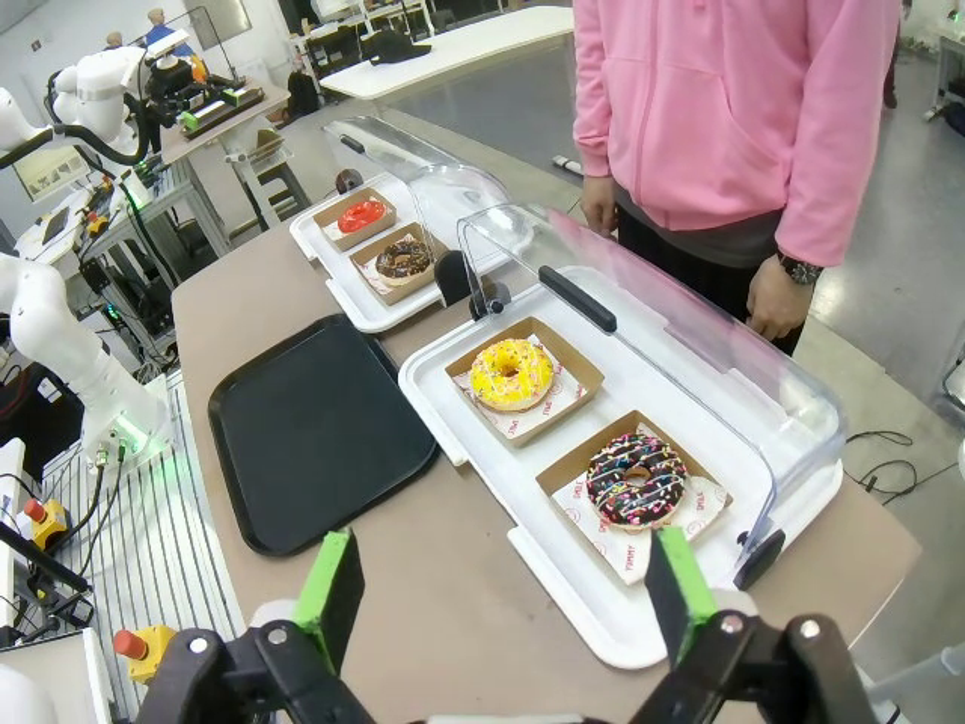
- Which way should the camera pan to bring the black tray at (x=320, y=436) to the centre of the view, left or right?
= left
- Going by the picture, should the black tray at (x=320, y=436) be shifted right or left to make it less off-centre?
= right
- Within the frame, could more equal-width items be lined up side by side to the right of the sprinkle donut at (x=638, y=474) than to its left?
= no
